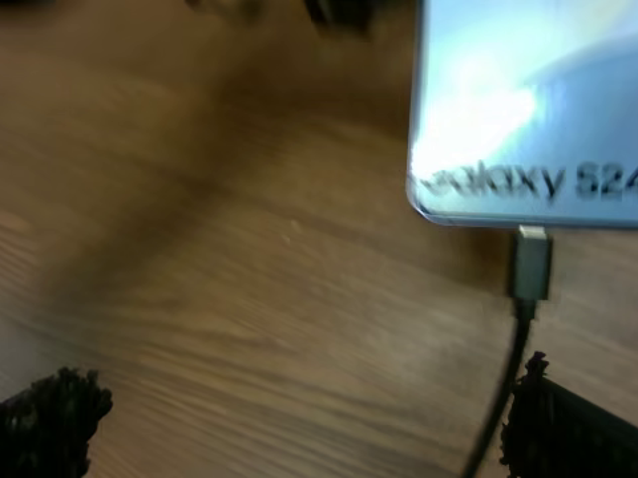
* **more remote of the spot at pixel (133, 76) and the spot at pixel (605, 81):** spot at pixel (133, 76)
* **dist the spot at pixel (605, 81) to the spot at pixel (73, 185) (inches):** 15.7
* **which nearer the spot at pixel (485, 303) vs the spot at pixel (41, 191):** spot at pixel (485, 303)
* **d(the spot at pixel (133, 76), the spot at pixel (468, 458)) (inches):** 15.9
* **more remote of the spot at pixel (556, 85) and the spot at pixel (468, 458):** spot at pixel (468, 458)
* **Euclidean the spot at pixel (41, 191)–the spot at pixel (556, 85) (inches):** 16.7
* **the spot at pixel (73, 185) depth (inches):** 15.1
